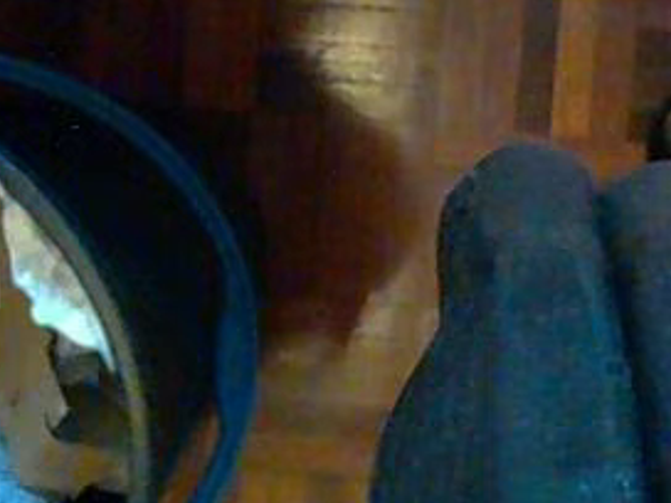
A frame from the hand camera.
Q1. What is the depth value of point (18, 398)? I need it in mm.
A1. 528 millimeters

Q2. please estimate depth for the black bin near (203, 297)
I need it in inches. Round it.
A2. 20 inches

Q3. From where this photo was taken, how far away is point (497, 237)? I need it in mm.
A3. 75 millimeters

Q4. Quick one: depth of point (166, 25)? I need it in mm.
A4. 678 millimeters

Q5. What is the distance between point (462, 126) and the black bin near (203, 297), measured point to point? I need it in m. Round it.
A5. 0.22 meters

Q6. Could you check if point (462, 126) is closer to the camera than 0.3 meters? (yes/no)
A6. No

